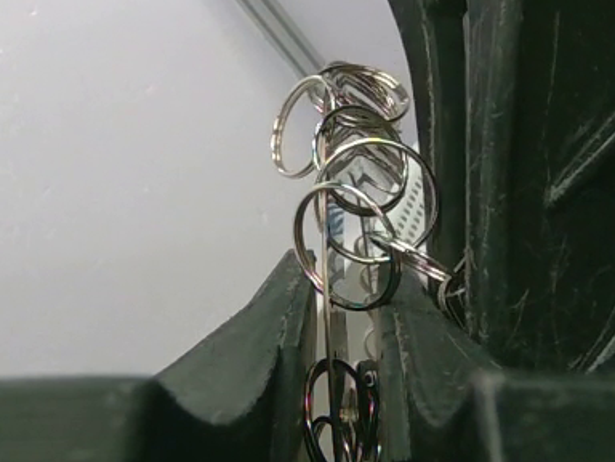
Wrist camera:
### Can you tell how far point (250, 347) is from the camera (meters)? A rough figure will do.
0.09 meters

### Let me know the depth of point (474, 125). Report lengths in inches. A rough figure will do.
4 inches

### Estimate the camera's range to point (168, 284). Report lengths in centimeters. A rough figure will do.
78 centimeters

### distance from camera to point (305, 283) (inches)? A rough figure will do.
5 inches

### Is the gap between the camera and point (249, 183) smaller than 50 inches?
Yes

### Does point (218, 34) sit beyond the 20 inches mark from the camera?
Yes

